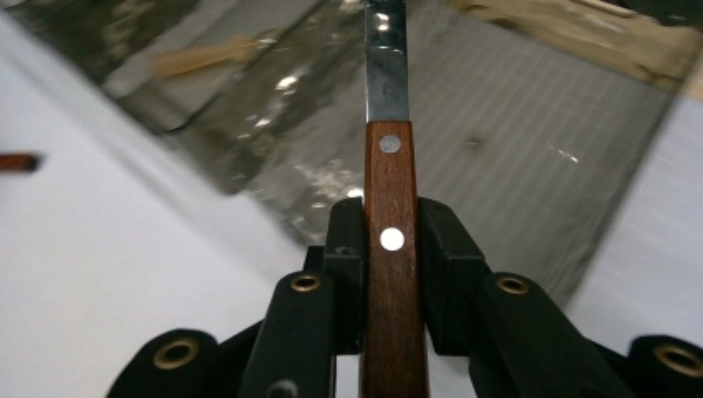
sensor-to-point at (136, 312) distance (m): 0.225
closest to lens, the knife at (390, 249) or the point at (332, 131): knife at (390, 249)
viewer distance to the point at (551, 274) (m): 0.207
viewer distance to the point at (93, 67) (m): 0.323
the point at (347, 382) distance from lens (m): 0.195
